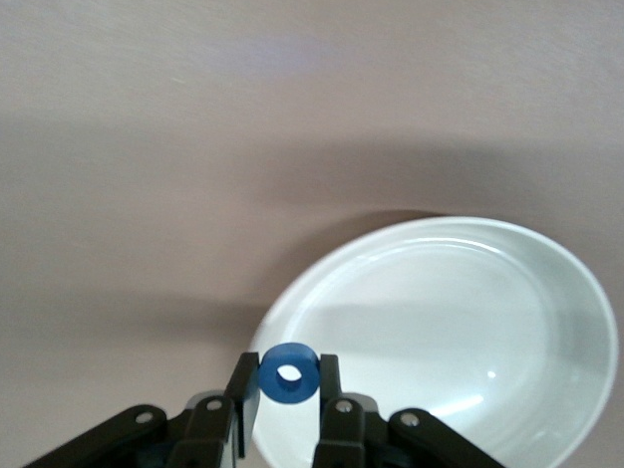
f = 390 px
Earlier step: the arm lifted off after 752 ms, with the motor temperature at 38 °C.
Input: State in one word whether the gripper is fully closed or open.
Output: open
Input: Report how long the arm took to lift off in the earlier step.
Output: 752 ms
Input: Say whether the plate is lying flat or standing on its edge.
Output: The plate is lying flat on the surface.
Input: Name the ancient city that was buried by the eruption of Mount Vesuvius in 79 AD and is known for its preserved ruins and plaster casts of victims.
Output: Pompeii
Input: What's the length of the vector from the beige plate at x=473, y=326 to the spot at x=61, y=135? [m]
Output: 0.232 m
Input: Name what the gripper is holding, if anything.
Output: a blue ring
